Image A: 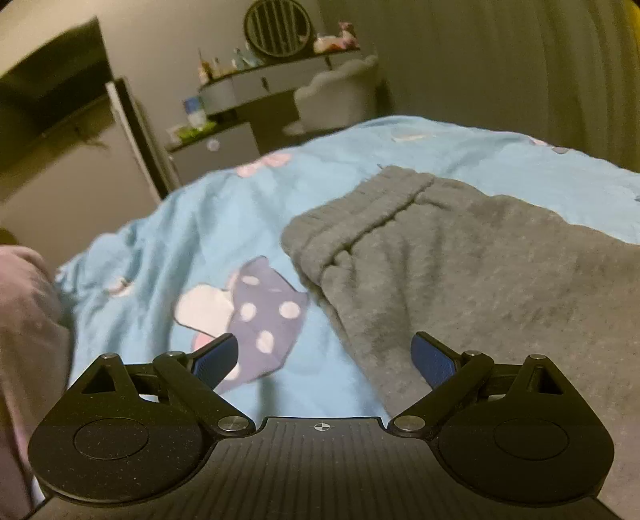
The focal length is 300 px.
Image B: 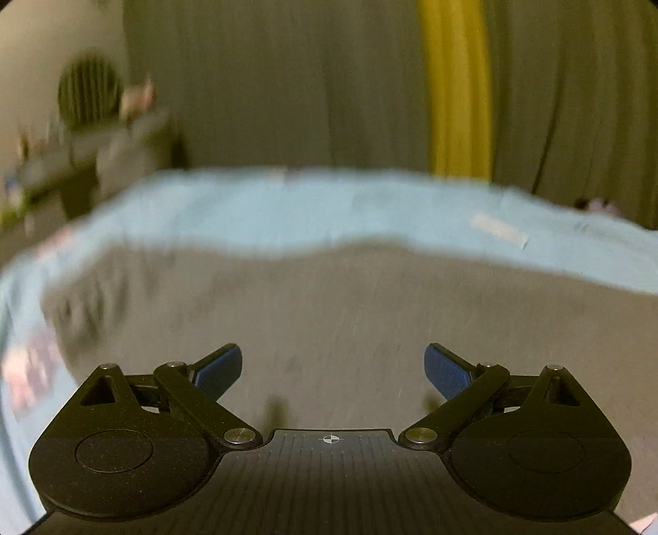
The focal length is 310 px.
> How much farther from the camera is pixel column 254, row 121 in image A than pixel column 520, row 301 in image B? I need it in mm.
977 millimeters
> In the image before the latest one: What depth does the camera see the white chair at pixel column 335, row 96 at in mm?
1091 millimeters
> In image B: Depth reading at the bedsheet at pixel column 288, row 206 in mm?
450 millimeters
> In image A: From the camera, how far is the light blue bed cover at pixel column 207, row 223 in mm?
331 millimeters
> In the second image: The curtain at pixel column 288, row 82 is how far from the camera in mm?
1065 millimeters
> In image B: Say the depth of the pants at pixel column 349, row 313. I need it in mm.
232 millimeters
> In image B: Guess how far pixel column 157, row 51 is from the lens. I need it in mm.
1111 millimeters
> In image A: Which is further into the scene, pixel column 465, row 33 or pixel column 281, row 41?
pixel column 281, row 41
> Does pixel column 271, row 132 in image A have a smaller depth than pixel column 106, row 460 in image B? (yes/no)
no
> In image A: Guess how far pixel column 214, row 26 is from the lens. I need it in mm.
1094 millimeters
